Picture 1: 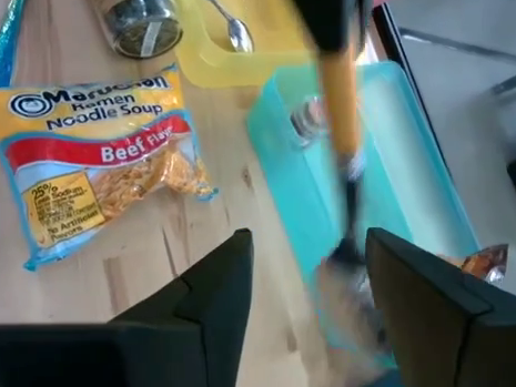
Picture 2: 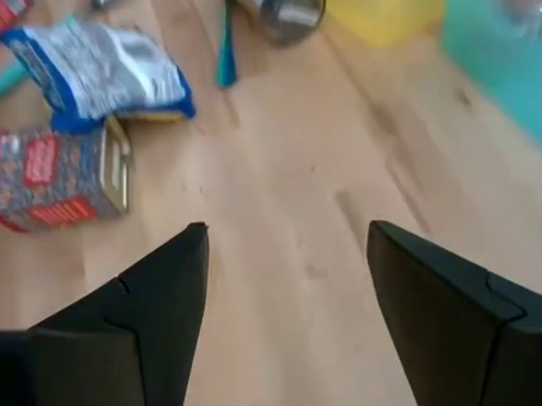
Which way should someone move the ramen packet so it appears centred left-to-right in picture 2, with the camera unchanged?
right
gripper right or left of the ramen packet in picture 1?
right
